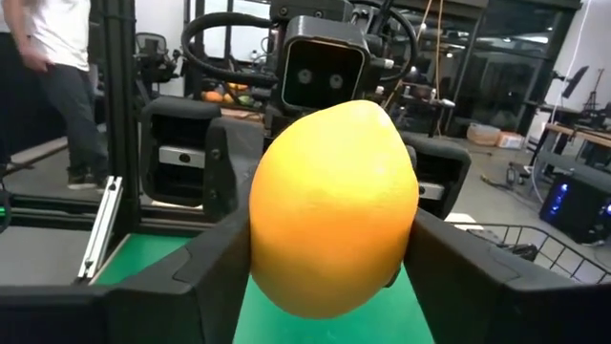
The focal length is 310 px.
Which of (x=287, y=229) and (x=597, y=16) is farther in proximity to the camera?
(x=597, y=16)

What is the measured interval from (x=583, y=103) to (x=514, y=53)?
1261 mm

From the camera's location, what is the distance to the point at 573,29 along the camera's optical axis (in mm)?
3961

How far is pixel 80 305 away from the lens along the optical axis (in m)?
0.034

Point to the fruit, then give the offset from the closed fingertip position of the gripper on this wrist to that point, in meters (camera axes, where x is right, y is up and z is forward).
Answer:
(332, 206), offset (-0.003, 0.008, -0.024)

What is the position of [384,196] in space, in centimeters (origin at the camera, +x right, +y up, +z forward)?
(2.2, -0.7, 8.6)

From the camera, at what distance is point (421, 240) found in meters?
0.090

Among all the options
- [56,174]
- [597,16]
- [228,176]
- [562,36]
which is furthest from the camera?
[562,36]

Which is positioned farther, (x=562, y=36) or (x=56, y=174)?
(x=562, y=36)

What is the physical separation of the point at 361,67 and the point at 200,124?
9.9 centimetres

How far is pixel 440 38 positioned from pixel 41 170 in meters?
4.351

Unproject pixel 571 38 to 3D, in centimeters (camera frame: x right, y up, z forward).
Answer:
(343.9, 168.3, 395.8)

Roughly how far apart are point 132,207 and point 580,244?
3.077m

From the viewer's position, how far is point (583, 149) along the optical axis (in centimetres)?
291.2

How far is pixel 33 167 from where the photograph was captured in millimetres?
2362

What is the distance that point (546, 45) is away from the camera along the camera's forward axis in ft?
13.442

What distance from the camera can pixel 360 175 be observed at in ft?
0.281

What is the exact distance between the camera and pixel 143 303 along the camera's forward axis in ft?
0.149
